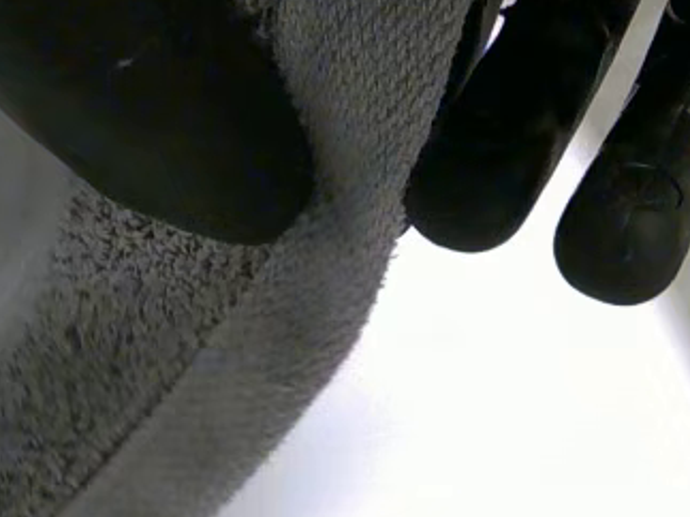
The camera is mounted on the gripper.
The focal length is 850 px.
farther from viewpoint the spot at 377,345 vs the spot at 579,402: The spot at 579,402.
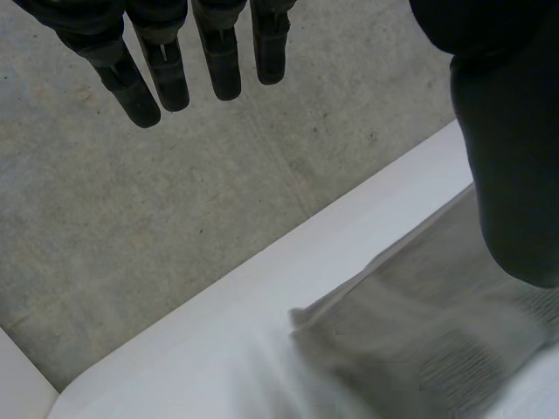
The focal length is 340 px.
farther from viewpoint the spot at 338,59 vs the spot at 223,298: The spot at 338,59.
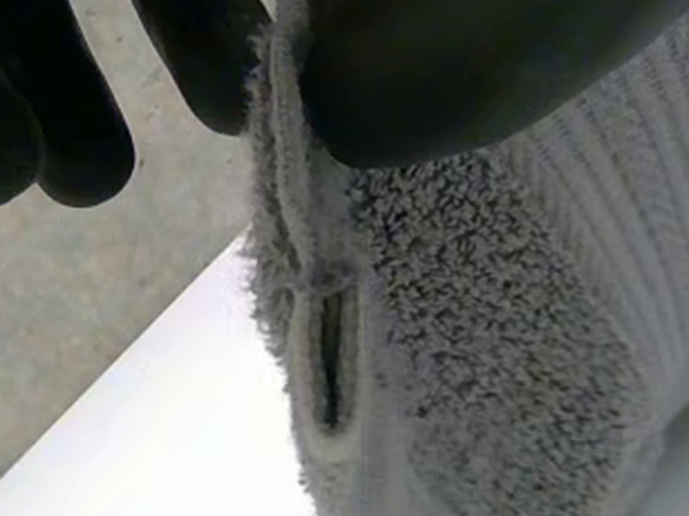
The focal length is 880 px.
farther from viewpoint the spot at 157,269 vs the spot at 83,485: The spot at 157,269.
